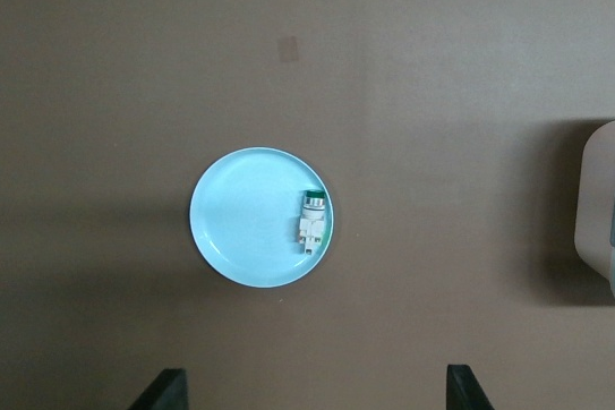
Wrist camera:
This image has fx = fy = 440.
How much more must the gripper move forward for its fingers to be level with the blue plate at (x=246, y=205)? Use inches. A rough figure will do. 17 in
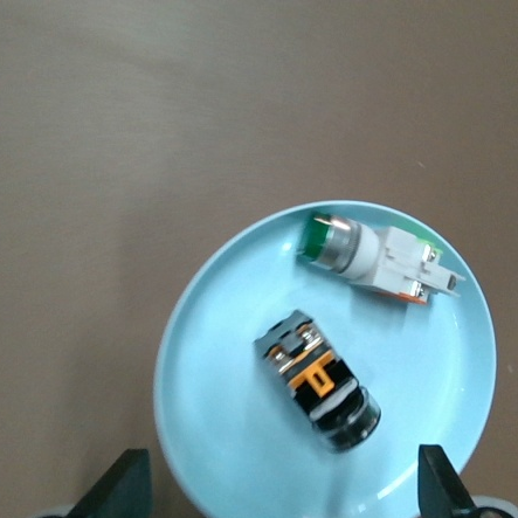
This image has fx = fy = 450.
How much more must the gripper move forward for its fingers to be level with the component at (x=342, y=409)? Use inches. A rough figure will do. 2 in
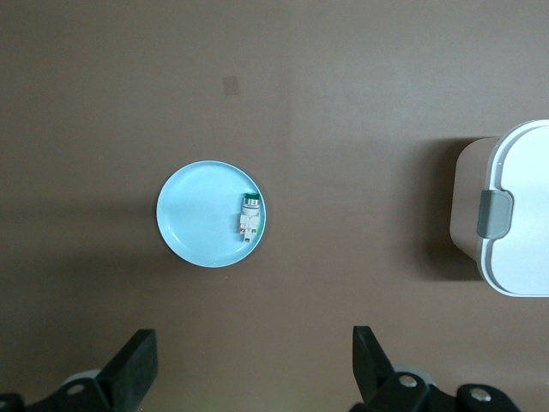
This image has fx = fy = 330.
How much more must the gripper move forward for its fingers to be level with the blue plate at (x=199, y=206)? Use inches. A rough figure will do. 16 in
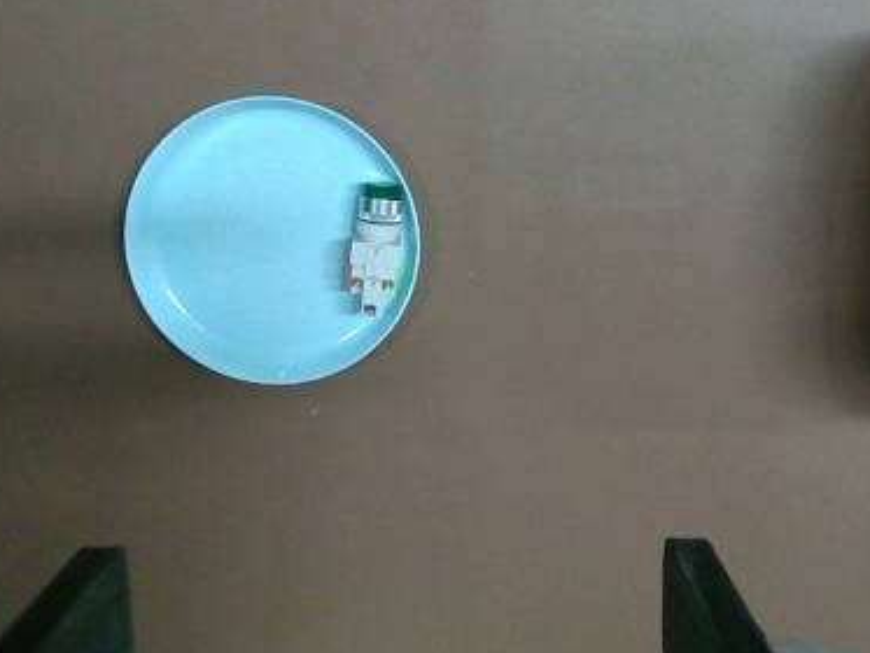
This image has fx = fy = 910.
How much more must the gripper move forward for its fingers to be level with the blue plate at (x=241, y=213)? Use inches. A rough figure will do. 16 in
